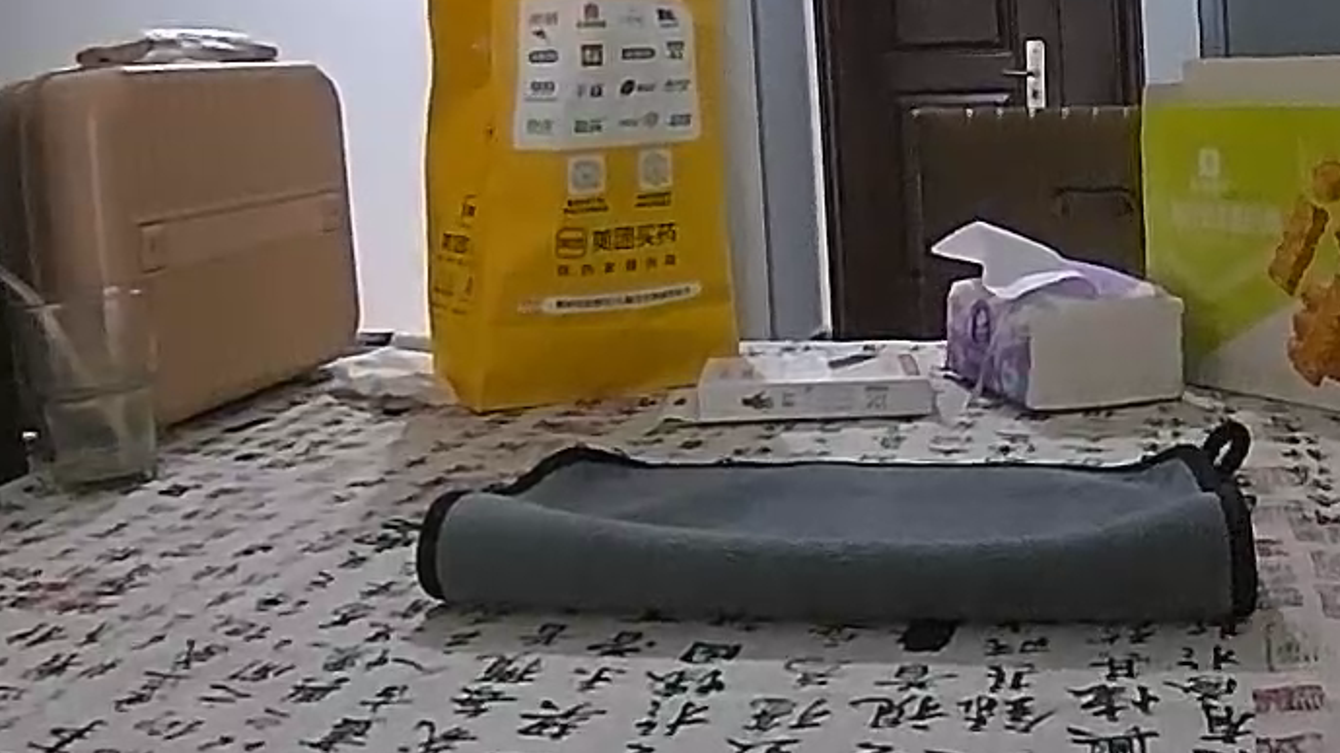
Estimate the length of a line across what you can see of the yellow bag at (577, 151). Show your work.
True span ≈ 19.1 cm
Edges: (426, 160), (721, 144)
Span in pixels = √((721 - 426)² + (160 - 144)²) = 295 px
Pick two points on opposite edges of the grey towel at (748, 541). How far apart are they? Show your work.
True span ≈ 28.8 cm
Edges: (418, 554), (1250, 522)
Span in pixels = √((1250 - 418)² + (554 - 522)²) = 833 px
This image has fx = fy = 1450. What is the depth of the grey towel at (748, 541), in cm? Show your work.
Distance = focal length · true span / span in pixels = 1450 · 28.8 / 833 = 50.1 cm
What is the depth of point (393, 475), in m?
0.730
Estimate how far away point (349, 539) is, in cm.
62.4
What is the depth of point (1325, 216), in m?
0.725
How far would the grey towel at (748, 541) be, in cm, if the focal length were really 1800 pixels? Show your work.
Distance = focal length · true span / span in pixels = 1800 · 28.8 / 833 = 62.2 cm
